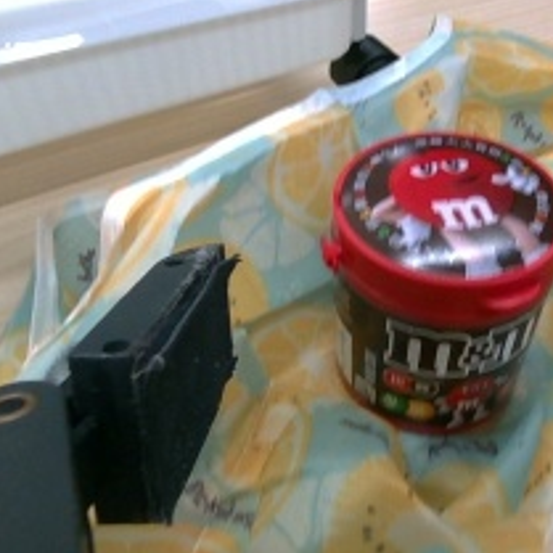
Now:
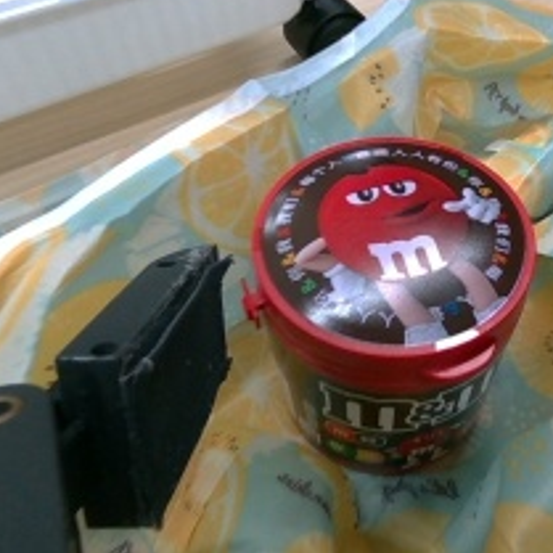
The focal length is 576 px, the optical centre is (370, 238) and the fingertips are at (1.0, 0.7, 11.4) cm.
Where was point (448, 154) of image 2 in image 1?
[492, 144]
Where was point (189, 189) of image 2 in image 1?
[275, 165]
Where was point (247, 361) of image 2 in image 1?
[302, 338]
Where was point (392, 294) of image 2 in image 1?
[454, 238]
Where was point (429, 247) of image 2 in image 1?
[483, 205]
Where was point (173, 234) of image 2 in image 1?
[258, 204]
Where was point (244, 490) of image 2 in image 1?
[309, 432]
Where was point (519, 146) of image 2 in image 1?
[544, 162]
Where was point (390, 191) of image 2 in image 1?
[446, 167]
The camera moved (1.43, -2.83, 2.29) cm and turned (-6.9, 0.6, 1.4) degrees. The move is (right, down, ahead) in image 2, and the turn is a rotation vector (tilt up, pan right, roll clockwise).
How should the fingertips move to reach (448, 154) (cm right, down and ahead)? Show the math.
In image 1: (492, 144)
Lens distortion: small
Without the rotation = (492, 144) rotated by (6.9, -0.6, -1.4) degrees = (486, 68)
Shift in y = 68 - 154 = -86 px
Pixels from centre = 68 - 238 = -170 px
Depth = (focal length × move down - pixels from centre × move ahead) / shift = (576 × (-2.83) - (-170) × 2.29) / (-86) = (-1630.08 - (-389.3)) / (-86) = -1240.78 / (-86) = 14.4 cm
Right of the camera = (x - centre x) × depth / focal length = (448 - 370) × 14.4 / 576 = 2.0 cm
Down from the camera = (y - centre y) × depth / focal length = (154 - 238) × 14.4 / 576 = -2.1 cm
From the fingertips = (right, down, depth) - fingertips = (2.0, -2.1, 14.4) - (1.0, 0.7, 11.4) = (1.0, -2.8, 3.0) cm
Between the fingers? no
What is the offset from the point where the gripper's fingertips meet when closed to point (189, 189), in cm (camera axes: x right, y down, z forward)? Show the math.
In image 1: (275, 165)
Lens distortion: small
Without the rotation = (275, 165) rotated by (6.9, -0.6, -1.4) degrees = (264, 95)
Shift in y = 95 - 189 = -94 px
Pixels from centre = 95 - 238 = -143 px
Depth = (focal length × move down - pixels from centre × move ahead) / shift = (576 × (-2.83) - (-143) × 2.29) / (-94) = (-1630.08 - (-327.47)) / (-94) = -1302.61 / (-94) = 13.9 cm
Right of the camera = (x - centre x) × depth / focal length = (189 - 370) × 13.9 / 576 = -4.4 cm
Down from the camera = (y - centre y) × depth / focal length = (189 - 238) × 13.9 / 576 = -1.2 cm
From the fingertips = (right, down, depth) - fingertips = (-4.4, -1.2, 13.9) - (1.0, 0.7, 11.4) = (-5.4, -1.9, 2.5) cm
Between the fingers? no
